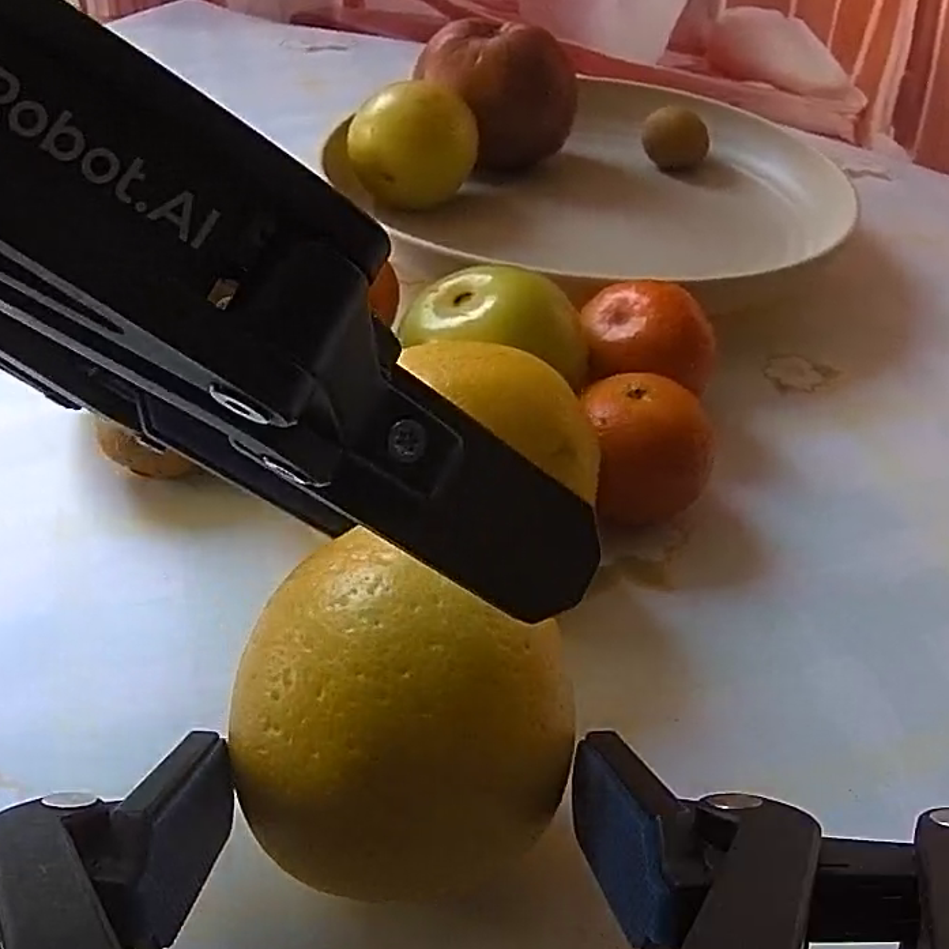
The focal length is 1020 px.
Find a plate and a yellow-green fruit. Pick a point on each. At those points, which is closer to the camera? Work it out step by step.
Plate: pixel (590, 218), depth ≈ 35.7 cm
Yellow-green fruit: pixel (400, 722), depth ≈ 11.7 cm
Comparison: 11.7 < 35.7
Closer to the camera: yellow-green fruit
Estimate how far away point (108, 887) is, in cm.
9.0
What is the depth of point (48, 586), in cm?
23.0
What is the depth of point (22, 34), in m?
0.066
